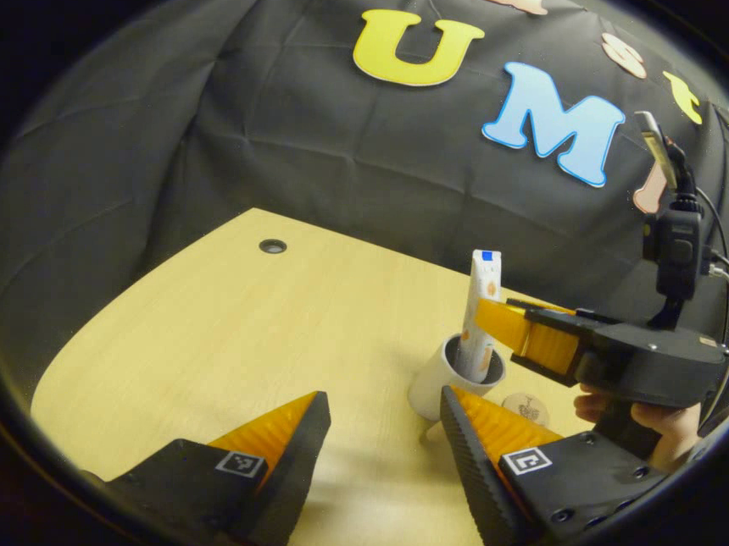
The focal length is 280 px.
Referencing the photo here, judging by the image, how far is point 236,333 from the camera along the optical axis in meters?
0.324

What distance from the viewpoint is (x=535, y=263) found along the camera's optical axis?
2.083 ft

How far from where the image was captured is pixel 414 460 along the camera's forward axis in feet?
0.724

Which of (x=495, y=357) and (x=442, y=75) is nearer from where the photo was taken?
(x=495, y=357)

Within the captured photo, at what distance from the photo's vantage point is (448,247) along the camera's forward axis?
67.7 cm

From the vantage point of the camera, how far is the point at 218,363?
27.7 cm

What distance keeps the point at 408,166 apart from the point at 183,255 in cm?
54.2

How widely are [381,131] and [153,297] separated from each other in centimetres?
61.4

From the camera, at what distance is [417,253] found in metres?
0.706

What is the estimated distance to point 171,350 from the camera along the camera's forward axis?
270 millimetres

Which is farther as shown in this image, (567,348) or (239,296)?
(239,296)

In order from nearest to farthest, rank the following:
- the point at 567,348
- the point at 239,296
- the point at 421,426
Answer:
the point at 567,348
the point at 421,426
the point at 239,296

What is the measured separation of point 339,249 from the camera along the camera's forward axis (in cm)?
57.0

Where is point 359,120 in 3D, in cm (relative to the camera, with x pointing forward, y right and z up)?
(56.4, -1.6, 42.1)

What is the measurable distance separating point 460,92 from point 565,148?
0.309 m

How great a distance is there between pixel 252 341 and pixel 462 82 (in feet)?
2.380

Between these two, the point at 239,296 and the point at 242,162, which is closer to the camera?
the point at 239,296

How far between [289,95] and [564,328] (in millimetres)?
787

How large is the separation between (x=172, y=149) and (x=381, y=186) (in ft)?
2.428

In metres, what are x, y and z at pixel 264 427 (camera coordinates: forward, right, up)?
(0.097, -0.046, -0.079)

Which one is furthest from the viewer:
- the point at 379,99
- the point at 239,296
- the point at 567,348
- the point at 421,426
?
the point at 379,99

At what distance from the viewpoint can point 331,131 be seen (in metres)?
0.592

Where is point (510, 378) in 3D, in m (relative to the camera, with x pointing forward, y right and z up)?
(0.346, 0.224, -0.188)
